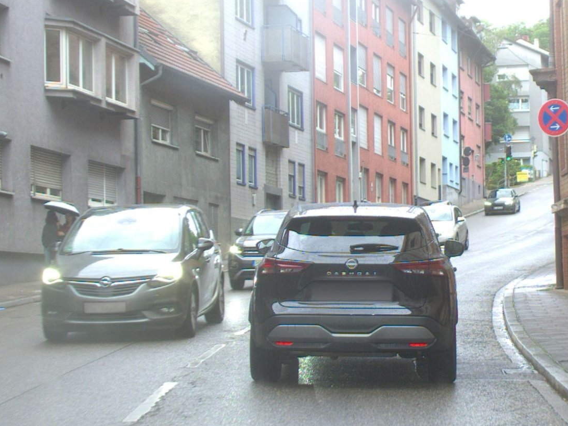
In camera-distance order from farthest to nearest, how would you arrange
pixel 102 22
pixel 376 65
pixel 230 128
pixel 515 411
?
pixel 376 65
pixel 230 128
pixel 102 22
pixel 515 411

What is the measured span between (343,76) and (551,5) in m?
44.5

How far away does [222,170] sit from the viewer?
54.4 meters

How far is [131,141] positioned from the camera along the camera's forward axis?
46277 mm

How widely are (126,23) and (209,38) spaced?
11.3 m

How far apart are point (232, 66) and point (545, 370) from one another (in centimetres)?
4061

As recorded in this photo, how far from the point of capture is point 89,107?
142 ft

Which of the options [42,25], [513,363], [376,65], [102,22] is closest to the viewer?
[513,363]

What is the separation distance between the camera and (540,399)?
1449 cm

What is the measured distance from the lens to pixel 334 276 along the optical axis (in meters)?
14.6

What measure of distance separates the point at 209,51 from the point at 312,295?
42.8m

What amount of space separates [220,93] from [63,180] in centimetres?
1332

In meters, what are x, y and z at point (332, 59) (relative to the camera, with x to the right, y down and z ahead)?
(1.89, -5.97, 69.58)

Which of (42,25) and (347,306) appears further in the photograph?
(42,25)

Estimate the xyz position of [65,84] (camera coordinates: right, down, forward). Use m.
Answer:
(-5.07, -2.97, 41.55)

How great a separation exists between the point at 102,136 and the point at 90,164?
1229 mm

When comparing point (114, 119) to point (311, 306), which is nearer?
point (311, 306)

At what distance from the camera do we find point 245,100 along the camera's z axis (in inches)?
2268

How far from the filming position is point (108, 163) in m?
45.2

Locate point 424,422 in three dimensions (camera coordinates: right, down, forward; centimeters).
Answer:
(102, 151, 1294)

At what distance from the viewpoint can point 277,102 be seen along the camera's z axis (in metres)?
61.5

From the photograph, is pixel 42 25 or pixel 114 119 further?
pixel 114 119

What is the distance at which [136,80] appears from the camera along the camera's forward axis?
152 ft
